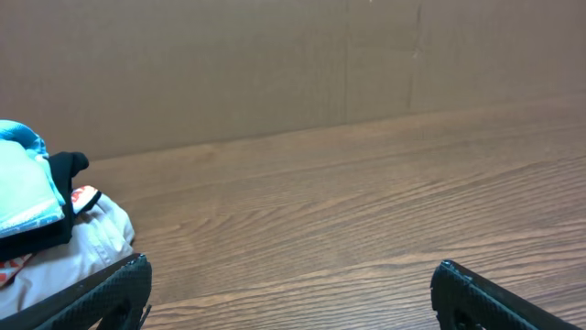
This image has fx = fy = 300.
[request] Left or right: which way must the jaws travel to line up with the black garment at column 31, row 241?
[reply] My answer: left.
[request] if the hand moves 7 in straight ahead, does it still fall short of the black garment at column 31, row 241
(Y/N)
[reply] N
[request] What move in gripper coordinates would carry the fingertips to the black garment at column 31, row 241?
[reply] Shift 8.1 in left, 3.3 in down and 4.3 in forward.
